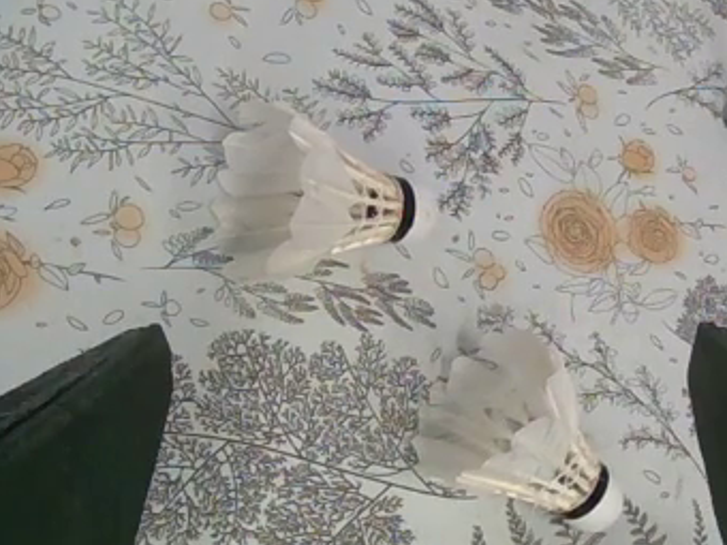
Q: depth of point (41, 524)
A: 4.2 inches
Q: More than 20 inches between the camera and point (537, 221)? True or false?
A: False
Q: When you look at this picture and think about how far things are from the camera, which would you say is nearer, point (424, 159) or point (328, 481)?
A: Point (328, 481)
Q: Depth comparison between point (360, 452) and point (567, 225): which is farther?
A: Point (567, 225)
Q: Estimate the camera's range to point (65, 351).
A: 12.5 inches
